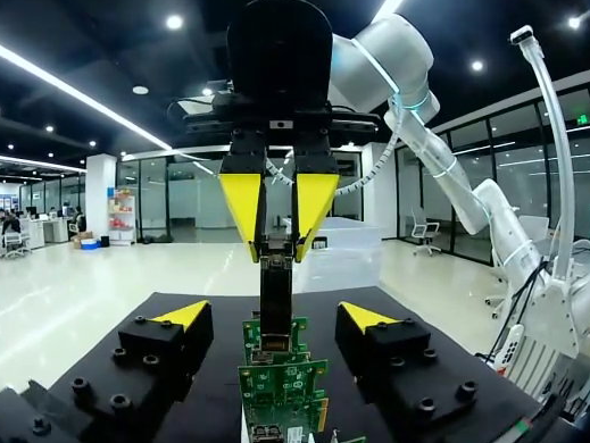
1. Distance of the spot at (x=179, y=200) from the lens, in meters?
~5.21 meters
2. Distance of the spot at (x=204, y=286) from the lens, in meters?
~2.68 meters
3. Distance of the spot at (x=473, y=153) from the lens, in meters?
~3.41 meters
4. Distance of the spot at (x=184, y=278) from the lens, in meters?
~2.94 meters
5. Distance of the spot at (x=241, y=217) from the lens, in meters?
~0.11 meters
6. Distance of the spot at (x=82, y=203) from the lens, in meters?
~4.42 meters
7. The spot at (x=184, y=278) is how far from the spot at (x=82, y=203), in meters?
~4.49 meters
8. camera to the spot at (x=364, y=261) distance pls
Give it in meters.
~2.40 meters
